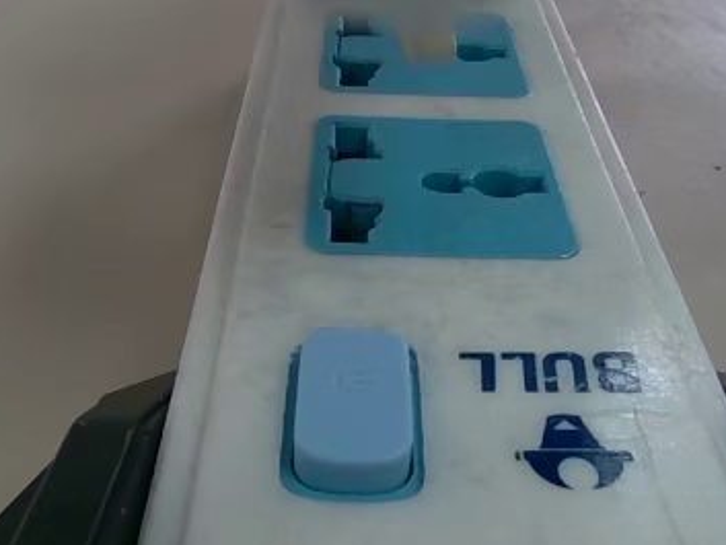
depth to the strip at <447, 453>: 7.4 centimetres
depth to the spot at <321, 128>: 11.9 centimetres
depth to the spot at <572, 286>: 9.2 centimetres
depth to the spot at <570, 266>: 9.6 centimetres
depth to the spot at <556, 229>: 10.1 centimetres
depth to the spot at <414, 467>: 7.2 centimetres
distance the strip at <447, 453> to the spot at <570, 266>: 3.2 centimetres
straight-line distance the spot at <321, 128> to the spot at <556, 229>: 3.8 centimetres
